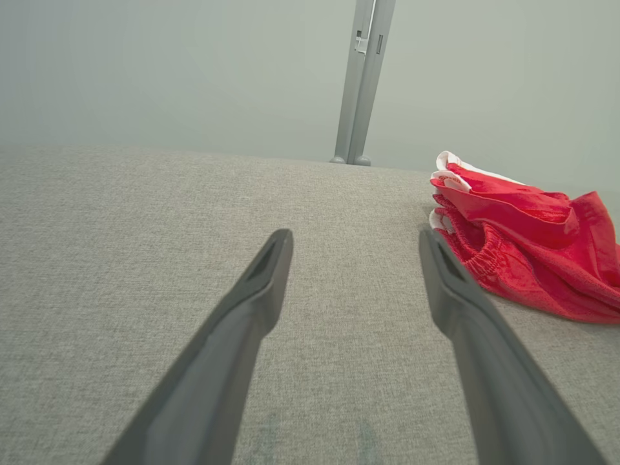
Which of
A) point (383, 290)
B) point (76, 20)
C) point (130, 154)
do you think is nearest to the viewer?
point (383, 290)

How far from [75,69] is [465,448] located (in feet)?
2.610

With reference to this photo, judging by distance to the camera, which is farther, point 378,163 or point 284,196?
point 378,163

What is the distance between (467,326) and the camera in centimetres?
6.9

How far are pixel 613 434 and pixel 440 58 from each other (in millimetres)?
676

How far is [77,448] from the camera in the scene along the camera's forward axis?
146mm

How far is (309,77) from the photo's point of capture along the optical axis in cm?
62.6

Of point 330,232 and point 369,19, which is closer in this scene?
point 330,232

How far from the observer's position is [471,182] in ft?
0.852

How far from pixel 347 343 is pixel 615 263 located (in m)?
0.201

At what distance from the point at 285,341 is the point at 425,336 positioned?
0.090 m

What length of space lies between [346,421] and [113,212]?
24.0 cm

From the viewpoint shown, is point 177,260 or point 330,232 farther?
point 330,232

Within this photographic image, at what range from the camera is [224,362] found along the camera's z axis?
68mm

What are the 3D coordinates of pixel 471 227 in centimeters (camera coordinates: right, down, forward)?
(13.3, -0.4, 24.7)

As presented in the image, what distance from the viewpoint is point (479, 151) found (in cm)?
75.0

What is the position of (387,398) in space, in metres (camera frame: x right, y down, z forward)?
(0.042, 0.091, 0.170)

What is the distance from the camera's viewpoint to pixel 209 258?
23.9 centimetres

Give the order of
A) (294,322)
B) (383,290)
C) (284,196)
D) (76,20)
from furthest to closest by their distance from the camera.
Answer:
(76,20), (284,196), (383,290), (294,322)

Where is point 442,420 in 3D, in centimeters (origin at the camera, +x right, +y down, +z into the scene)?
(7.1, 10.1, 16.3)

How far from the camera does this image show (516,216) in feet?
0.716

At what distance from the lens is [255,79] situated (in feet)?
2.051

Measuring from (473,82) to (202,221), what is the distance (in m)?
0.671
